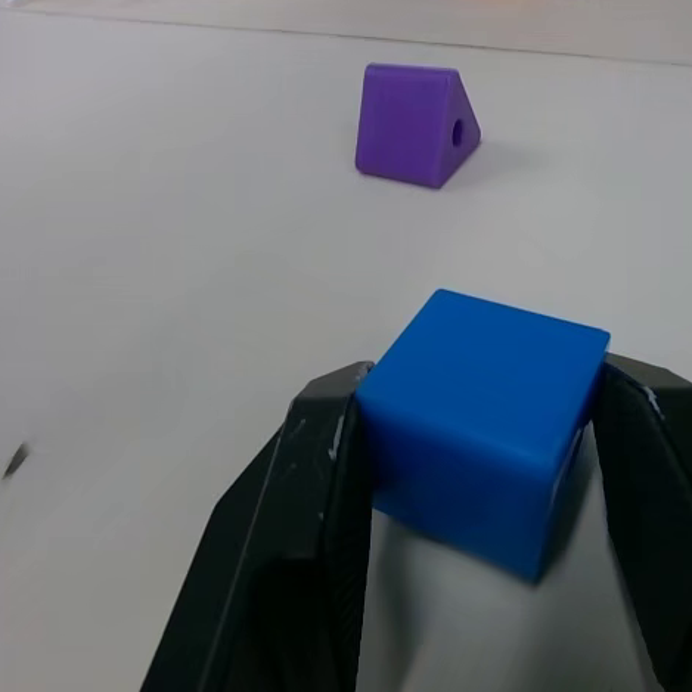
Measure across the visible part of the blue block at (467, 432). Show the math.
Actual span ≈ 4.0 cm
Edges: (439, 544), (501, 304)
Span in the image = √((501 - 439)² + (544 - 304)²) = 248 px
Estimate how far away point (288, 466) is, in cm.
6.6
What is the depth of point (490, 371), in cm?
8.3
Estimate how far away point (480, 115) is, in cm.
19.7
